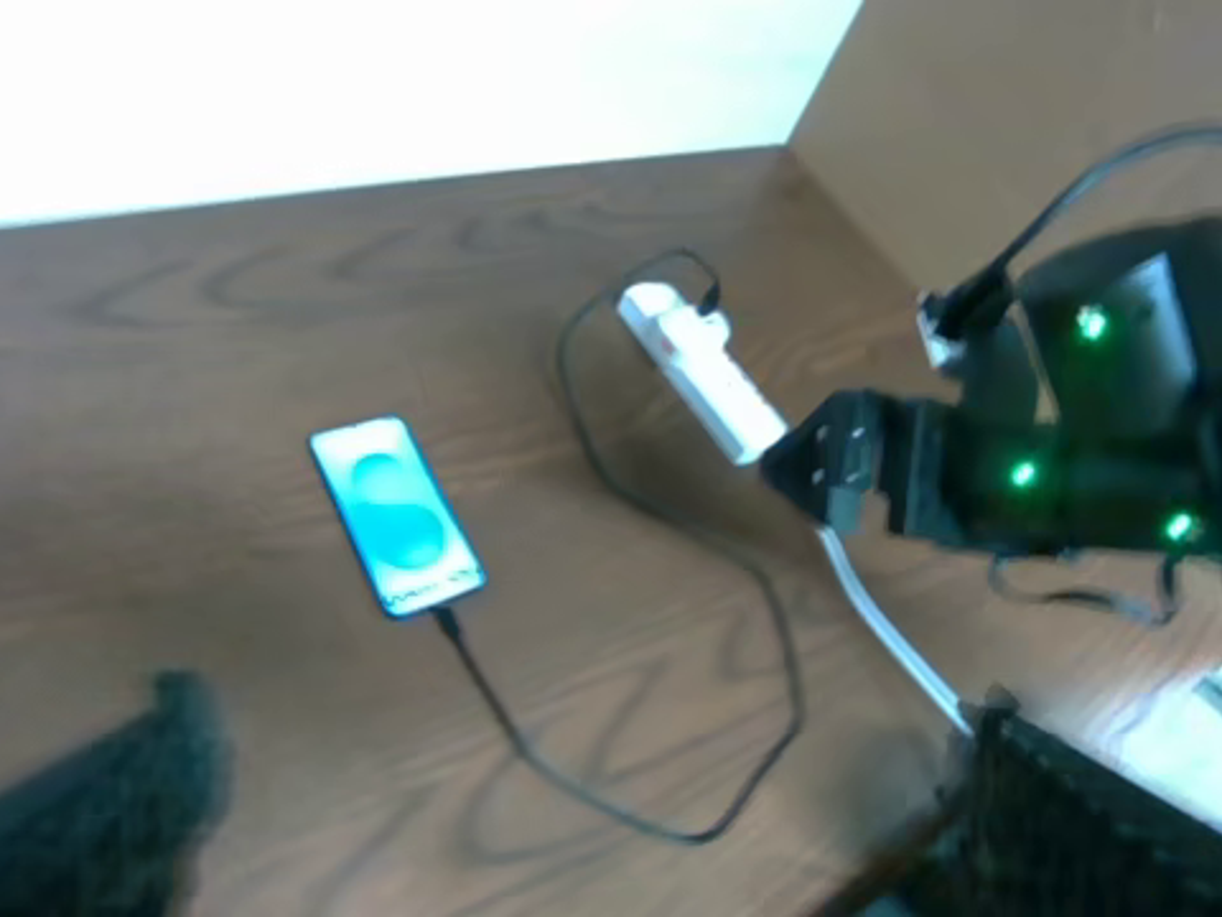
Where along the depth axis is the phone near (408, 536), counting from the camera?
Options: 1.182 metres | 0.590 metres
0.590 metres
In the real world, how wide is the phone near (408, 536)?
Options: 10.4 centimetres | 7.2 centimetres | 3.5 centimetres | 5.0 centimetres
7.2 centimetres
